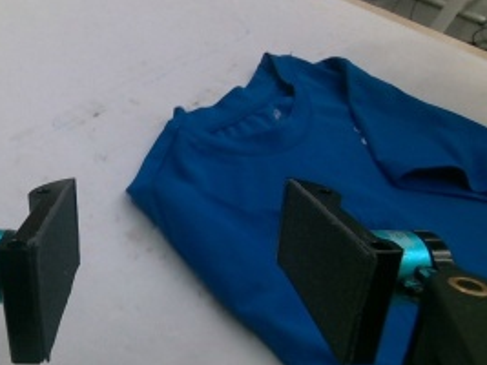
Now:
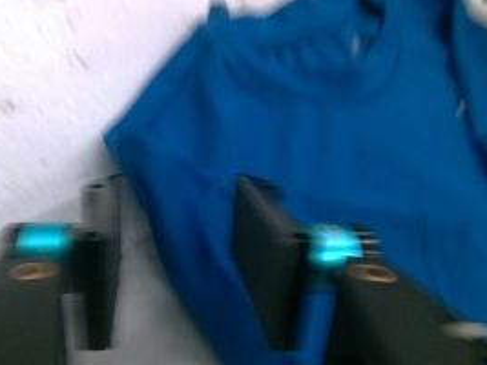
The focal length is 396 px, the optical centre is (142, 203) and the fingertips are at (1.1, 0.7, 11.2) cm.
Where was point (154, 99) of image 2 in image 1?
[148, 170]
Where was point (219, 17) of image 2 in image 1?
[179, 113]
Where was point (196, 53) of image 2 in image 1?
[170, 140]
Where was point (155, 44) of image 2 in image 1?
[146, 140]
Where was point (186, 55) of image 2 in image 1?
[164, 142]
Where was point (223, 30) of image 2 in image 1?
[183, 121]
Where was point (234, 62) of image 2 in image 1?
[194, 141]
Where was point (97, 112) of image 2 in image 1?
[116, 184]
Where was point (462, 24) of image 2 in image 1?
[353, 84]
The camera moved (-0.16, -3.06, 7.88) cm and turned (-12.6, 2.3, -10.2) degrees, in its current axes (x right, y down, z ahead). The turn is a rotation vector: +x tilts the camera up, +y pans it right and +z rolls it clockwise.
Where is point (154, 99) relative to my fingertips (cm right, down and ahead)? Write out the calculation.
Match in image 1: (148, 170)
Lens distortion: small
Without the rotation = (148, 170) rotated by (12.6, -2.3, 10.2) degrees = (146, 80)
Parallax in y = 80 - 99 = -19 px
Pixels from centre = 80 - 203 = -123 px
Depth = (focal length * move down - pixels from centre * move ahead) / parallax = (396 * (-3.06) - (-123) * 7.88) / (-19) = (-1211.76 - (-969.24)) / (-19) = -242.52 / (-19) = 12.8 cm
Right of the camera = (x - centre x) * depth / focal length = (154 - 142) * 12.8 / 396 = 0.4 cm
Down from the camera = (y - centre y) * depth / focal length = (99 - 203) * 12.8 / 396 = -3.4 cm
From the fingertips = (right, down, depth) - fingertips = (0.4, -3.4, 12.8) - (1.1, 0.7, 11.2) = (-0.7, -4.1, 1.6) cm
Between the fingers? no
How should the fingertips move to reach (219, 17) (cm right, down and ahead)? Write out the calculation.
Match in image 1: (179, 113)
Lens distortion: small
Without the rotation = (179, 113) rotated by (12.6, -2.3, 10.2) degrees = (190, 23)
Parallax in x = 190 - 219 = -29 px
Pixels from centre = 190 - 142 = 48 px
Depth = (focal length * move right - pixels from centre * move ahead) / parallax = (396 * (-0.16) - 48 * 7.88) / (-29) = (-63.36 - 378.24) / (-29) = -441.6 / (-29) = 15.2 cm
Right of the camera = (x - centre x) * depth / focal length = (219 - 142) * 15.2 / 396 = 3.0 cm
Down from the camera = (y - centre y) * depth / focal length = (17 - 203) * 15.2 / 396 = -7.1 cm
From the fingertips = (right, down, depth) - fingertips = (3.0, -7.1, 15.2) - (1.1, 0.7, 11.2) = (1.9, -7.8, 4.0) cm
Between the fingers? no
